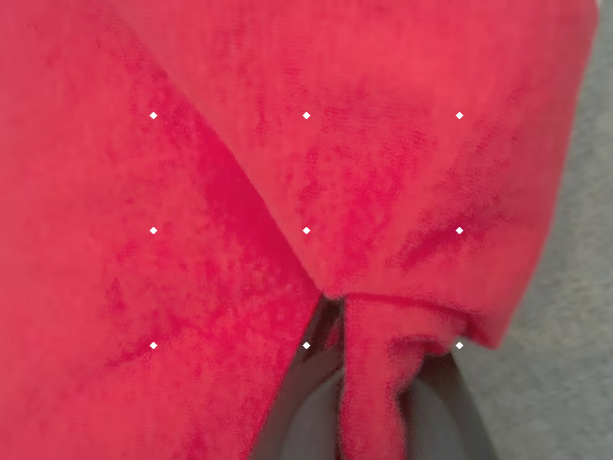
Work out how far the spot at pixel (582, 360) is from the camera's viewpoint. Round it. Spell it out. four inches
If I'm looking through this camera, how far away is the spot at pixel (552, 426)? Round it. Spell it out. four inches
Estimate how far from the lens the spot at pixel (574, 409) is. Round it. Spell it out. four inches
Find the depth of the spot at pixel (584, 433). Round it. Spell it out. four inches
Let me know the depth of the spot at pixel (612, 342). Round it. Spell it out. four inches
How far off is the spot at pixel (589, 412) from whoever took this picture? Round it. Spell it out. four inches
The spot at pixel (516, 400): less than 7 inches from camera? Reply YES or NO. YES
